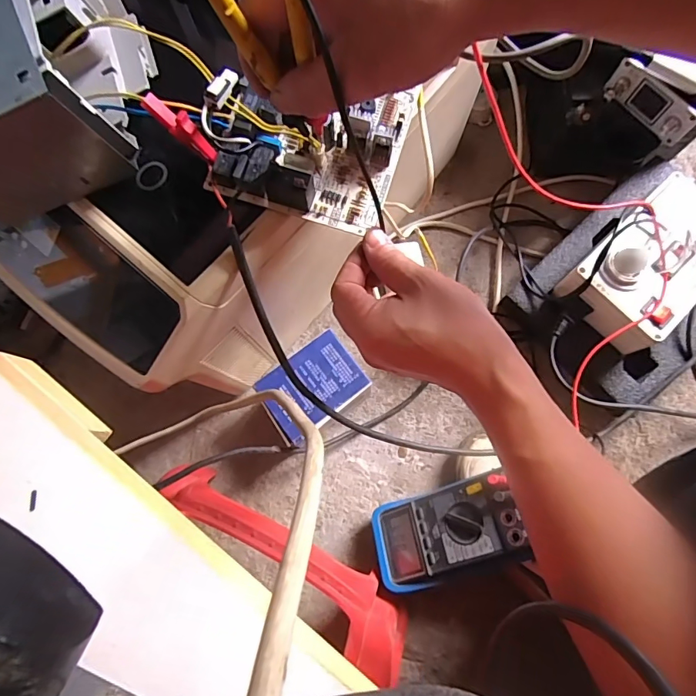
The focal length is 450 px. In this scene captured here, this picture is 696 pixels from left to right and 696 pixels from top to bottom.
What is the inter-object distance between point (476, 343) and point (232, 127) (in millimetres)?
219

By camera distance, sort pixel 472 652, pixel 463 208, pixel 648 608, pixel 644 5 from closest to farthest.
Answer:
pixel 644 5 < pixel 648 608 < pixel 472 652 < pixel 463 208

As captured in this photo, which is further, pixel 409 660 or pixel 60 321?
pixel 409 660

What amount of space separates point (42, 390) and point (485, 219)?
0.600m

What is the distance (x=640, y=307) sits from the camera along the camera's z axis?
19.50 inches

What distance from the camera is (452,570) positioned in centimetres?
46.7

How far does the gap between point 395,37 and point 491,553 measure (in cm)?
44.4

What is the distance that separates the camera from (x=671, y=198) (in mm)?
538

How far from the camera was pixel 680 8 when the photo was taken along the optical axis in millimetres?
180

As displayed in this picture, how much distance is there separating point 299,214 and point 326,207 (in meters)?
0.020

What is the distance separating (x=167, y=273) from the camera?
0.314 m

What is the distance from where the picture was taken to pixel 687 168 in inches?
25.39

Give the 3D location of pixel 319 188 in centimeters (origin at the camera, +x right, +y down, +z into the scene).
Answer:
(-2.0, -11.4, 31.9)

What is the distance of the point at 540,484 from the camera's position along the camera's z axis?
247 mm

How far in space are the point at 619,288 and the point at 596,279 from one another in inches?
1.03

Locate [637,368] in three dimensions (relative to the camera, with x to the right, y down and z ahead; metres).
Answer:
(0.347, 0.025, 0.539)

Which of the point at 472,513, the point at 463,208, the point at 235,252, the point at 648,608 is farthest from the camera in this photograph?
the point at 463,208

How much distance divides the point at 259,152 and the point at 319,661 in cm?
29.1

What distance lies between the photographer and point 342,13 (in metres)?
0.187

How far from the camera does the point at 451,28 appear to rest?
0.189 m

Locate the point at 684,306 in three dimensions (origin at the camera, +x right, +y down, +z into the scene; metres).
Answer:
(0.372, -0.046, 0.497)

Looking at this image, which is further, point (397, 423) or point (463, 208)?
point (463, 208)
